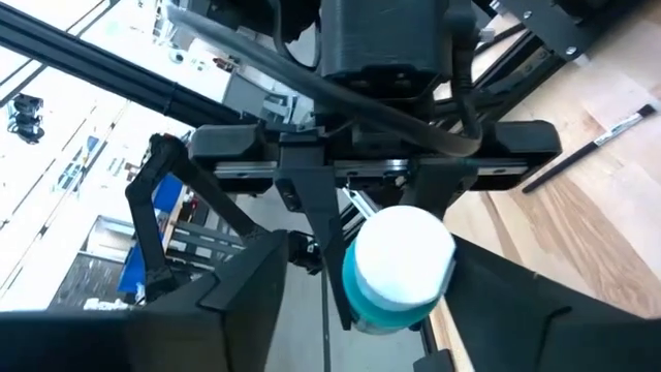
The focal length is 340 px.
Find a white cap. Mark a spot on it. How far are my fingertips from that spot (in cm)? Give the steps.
Where the fingertips would meet: at (364, 244), depth ≈ 10.9 cm
White cap: at (405, 242), depth ≈ 9.0 cm
Forward = object depth - fingertip depth = 9.0 - 10.9 = -1.9 cm
Right of the fingertips ≈ 0.9 cm
Down from the fingertips ≈ -0.4 cm
Distance = √(forward² + right² + down²) = √((-1.9)² + 0.9² + (-0.4)²) = 2.1 cm
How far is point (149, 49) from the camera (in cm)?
353.8
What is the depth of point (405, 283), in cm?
8.6
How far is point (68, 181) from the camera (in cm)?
360.9
